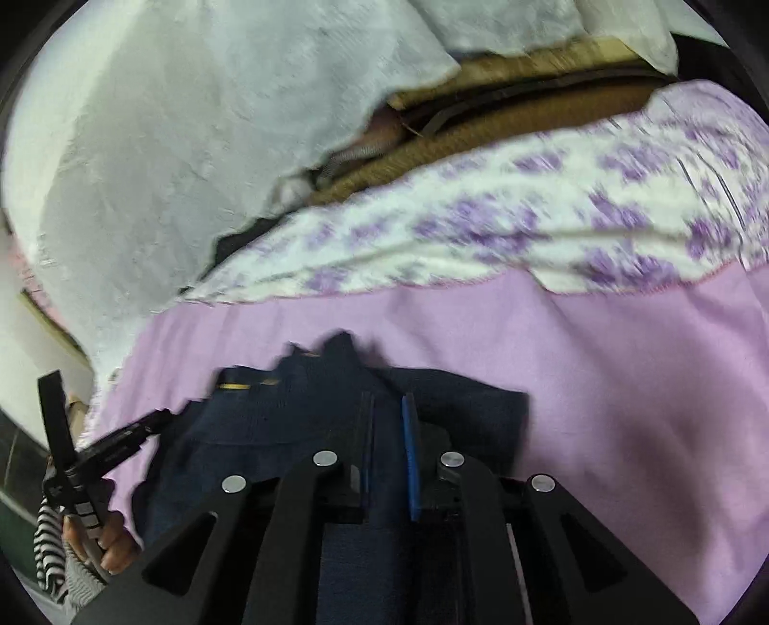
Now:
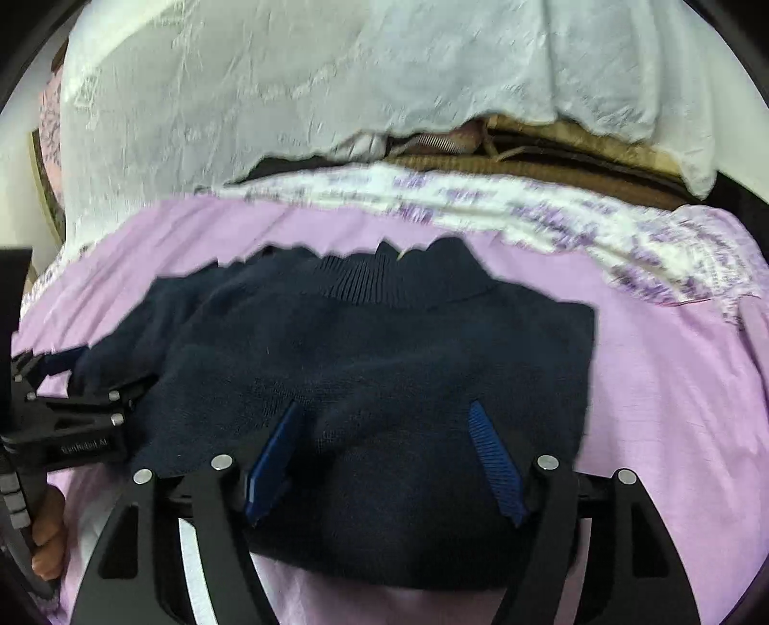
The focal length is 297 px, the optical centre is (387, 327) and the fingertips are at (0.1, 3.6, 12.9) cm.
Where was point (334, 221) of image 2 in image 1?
[262, 318]
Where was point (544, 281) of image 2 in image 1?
[462, 338]
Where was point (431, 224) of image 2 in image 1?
[339, 294]
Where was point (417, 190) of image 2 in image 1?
[326, 245]
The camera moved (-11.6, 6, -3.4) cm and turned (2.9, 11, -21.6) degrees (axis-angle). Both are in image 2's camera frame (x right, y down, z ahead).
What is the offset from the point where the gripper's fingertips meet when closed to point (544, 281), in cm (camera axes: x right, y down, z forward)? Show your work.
Same point in image 1: (462, 338)
Lens distortion: too large to triangulate
Depth: about 20.2 cm
Right of the camera: about 12.0 cm
Down from the camera: about -3.5 cm
Offset = (right, down, depth) - fingertips = (12.0, -3.5, 20.2) - (0.1, 3.6, 12.9) = (11.9, -7.1, 7.3) cm
Would closing now pinch that exact spot? no
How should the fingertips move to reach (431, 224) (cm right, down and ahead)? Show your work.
Same point in image 1: (339, 294)
Lens distortion: small
Without the rotation = (339, 294) rotated by (-2.9, -11, 21.6) degrees = (293, 281)
Parallax in x = 293 - 431 = -138 px
Pixels from centre = 293 - 387 = -94 px
Depth = (focal length * move right - pixels from centre * move ahead) / parallax = (297 * (-11.6) - (-94) * (-3.4)) / (-138) = (-3445.2 - 319.6) / (-138) = -3764.8 / (-138) = 27.3 cm
Right of the camera: about 4.3 cm
Down from the camera: about -9.9 cm
Offset = (right, down, depth) - fingertips = (4.3, -9.9, 27.3) - (0.1, 3.6, 12.9) = (4.2, -13.5, 14.4) cm
Would closing now pinch that exact spot? no
